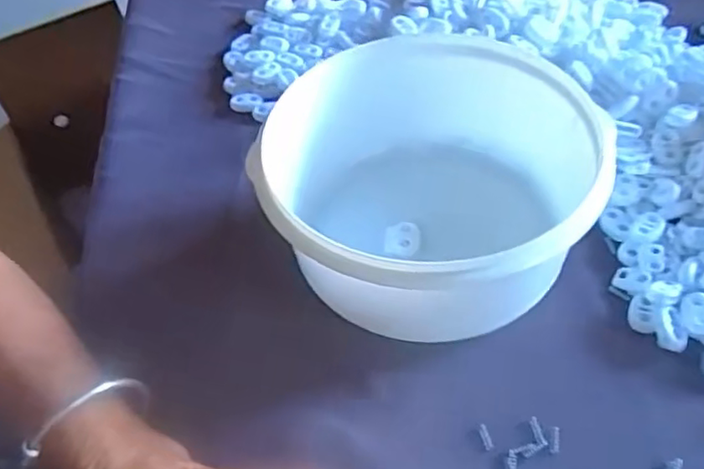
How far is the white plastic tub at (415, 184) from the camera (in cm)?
32.8
